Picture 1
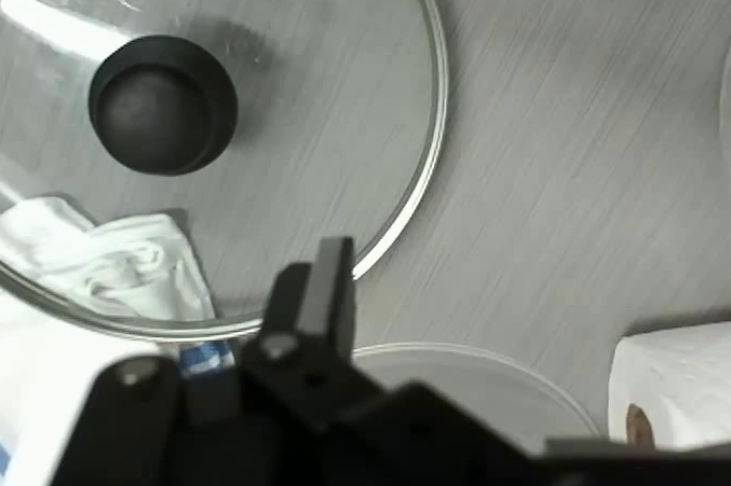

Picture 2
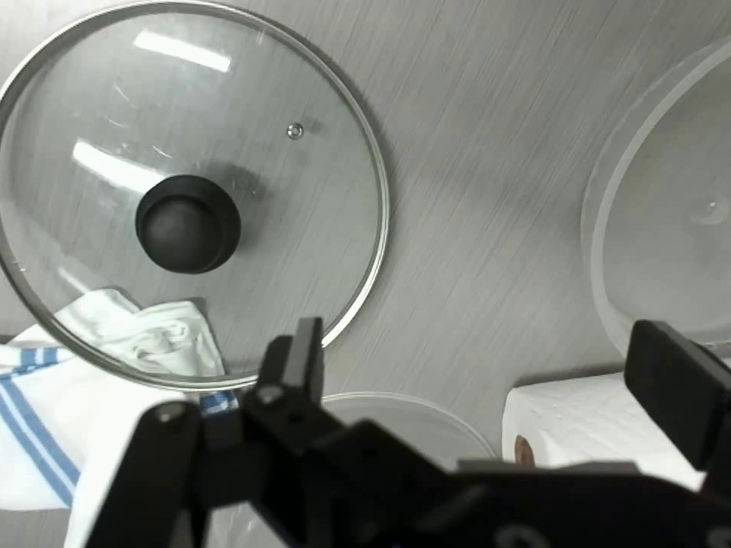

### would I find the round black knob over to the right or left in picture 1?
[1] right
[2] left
2

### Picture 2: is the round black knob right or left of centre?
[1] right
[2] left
2

